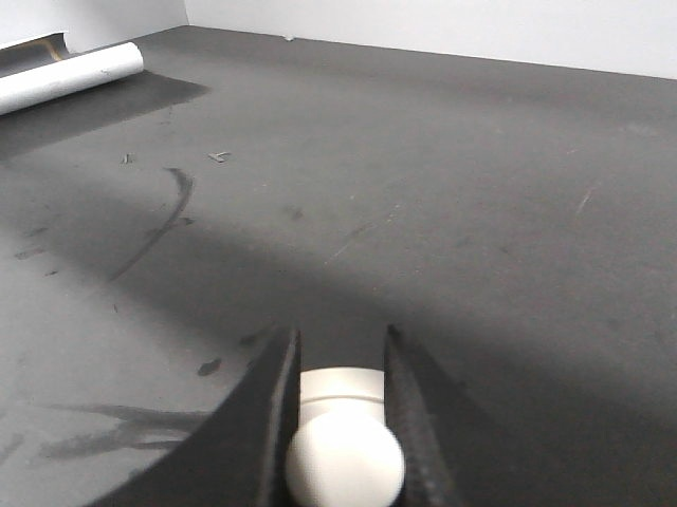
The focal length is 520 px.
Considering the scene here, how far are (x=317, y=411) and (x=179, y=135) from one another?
1.446ft

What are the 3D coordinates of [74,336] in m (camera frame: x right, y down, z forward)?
(-0.140, 0.054, 0.282)

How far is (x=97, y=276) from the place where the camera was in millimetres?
327

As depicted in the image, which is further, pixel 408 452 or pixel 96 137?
pixel 96 137

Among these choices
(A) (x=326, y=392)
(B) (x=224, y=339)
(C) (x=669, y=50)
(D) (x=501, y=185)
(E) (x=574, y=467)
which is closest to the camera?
(A) (x=326, y=392)

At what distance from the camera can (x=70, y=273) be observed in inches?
13.07

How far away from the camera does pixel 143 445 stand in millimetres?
223

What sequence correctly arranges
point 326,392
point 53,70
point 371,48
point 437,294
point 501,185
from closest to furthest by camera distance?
point 326,392, point 437,294, point 501,185, point 53,70, point 371,48

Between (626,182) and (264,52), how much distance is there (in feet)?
1.82

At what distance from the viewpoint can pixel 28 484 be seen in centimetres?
21.0

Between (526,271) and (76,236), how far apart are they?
29.9 cm

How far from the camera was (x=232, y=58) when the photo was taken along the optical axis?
752 mm

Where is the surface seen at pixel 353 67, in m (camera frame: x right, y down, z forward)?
(0.022, -0.221, 0.684)

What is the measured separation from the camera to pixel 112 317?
0.29 metres

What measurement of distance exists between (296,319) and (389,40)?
0.58m

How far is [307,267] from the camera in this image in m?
0.32

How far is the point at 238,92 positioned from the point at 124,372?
43.3 centimetres

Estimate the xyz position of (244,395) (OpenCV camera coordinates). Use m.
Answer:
(-0.015, 0.026, 0.086)

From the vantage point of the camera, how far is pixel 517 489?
6.3 cm

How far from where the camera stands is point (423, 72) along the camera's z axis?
0.64m

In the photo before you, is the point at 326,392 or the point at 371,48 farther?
the point at 371,48

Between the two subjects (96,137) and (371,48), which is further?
(371,48)

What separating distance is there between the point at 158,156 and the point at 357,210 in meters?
0.21
